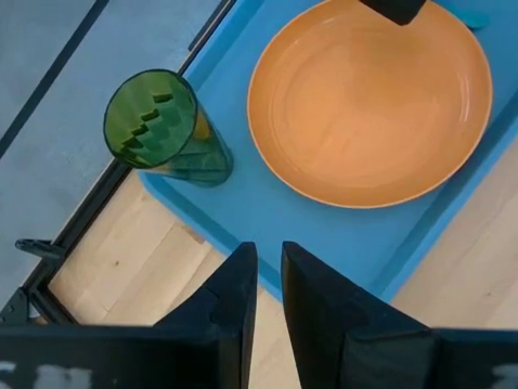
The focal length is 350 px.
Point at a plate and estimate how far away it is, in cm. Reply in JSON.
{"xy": [368, 95], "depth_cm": 39.7}
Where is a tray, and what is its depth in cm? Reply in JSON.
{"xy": [374, 243], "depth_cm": 37.8}
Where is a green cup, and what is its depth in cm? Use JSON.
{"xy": [164, 140], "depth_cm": 36.5}
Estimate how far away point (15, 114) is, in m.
1.76
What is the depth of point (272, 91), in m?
0.42
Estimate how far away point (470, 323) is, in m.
0.34
